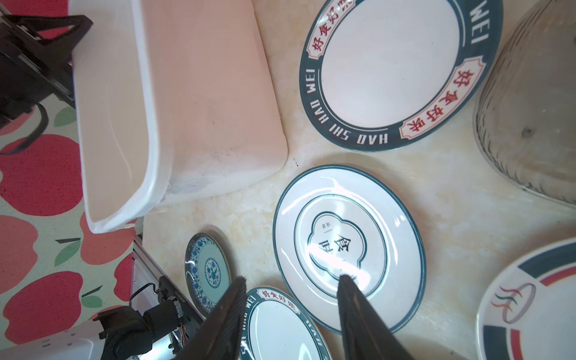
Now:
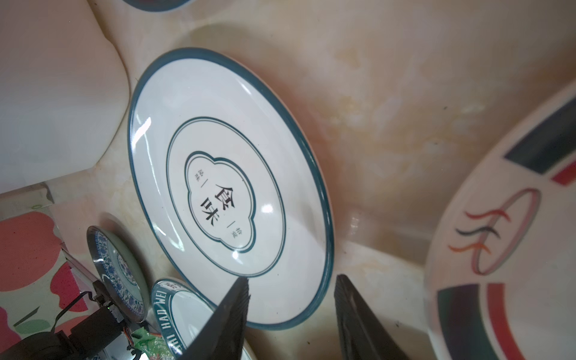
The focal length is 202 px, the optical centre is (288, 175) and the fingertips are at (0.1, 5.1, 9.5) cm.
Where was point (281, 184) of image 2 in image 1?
[389, 246]
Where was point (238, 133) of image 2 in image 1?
[366, 211]
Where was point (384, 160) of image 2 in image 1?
[455, 250]
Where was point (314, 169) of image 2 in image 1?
[419, 242]
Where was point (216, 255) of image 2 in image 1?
[319, 279]
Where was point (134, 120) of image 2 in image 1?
[293, 185]
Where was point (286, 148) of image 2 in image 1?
[399, 229]
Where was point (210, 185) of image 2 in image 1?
[332, 233]
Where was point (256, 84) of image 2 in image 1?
[389, 192]
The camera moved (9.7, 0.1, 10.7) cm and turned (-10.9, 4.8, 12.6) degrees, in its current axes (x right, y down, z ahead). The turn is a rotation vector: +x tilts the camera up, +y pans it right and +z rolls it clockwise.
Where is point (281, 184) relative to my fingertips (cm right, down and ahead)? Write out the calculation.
Match in image 1: (389, 246)
Lens distortion: small
Without the rotation = (389, 246) rotated by (10.9, -4.8, -12.6) degrees = (373, 184)
Shift in x = 373 - 281 = 92 px
Pixels from centre = 373 - 288 = 85 px
Depth = (focal length · move right - pixels from centre · move ahead) / shift = (202 · 9.7 - 85 · 10.7) / 92 = (1959.4 - 909.5) / 92 = 1049.9 / 92 = 11.4 cm
Right of the camera = (x - centre x) · depth / focal length = (281 - 288) · 11.4 / 202 = -0.4 cm
Down from the camera = (y - centre y) · depth / focal length = (184 - 175) · 11.4 / 202 = 0.5 cm
Offset = (right, down, depth) - fingertips = (-0.4, 0.5, 11.4) - (0.1, 5.1, 9.5) = (-0.5, -4.6, 1.9) cm
Would closing now pinch that exact spot? no
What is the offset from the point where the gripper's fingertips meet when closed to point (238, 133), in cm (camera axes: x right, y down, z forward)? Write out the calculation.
Match in image 1: (366, 211)
Lens distortion: small
Without the rotation = (366, 211) rotated by (10.9, -4.8, -12.6) degrees = (348, 157)
Shift in x = 348 - 238 = 110 px
Pixels from centre = 348 - 288 = 60 px
Depth = (focal length · move right - pixels from centre · move ahead) / shift = (202 · 9.7 - 60 · 10.7) / 110 = (1959.4 - 642) / 110 = 1317.4 / 110 = 12.0 cm
Right of the camera ≈ -3.0 cm
Down from the camera ≈ -2.3 cm
Offset = (right, down, depth) - fingertips = (-3.0, -2.3, 12.0) - (0.1, 5.1, 9.5) = (-3.1, -7.4, 2.5) cm
Would closing now pinch that exact spot? no
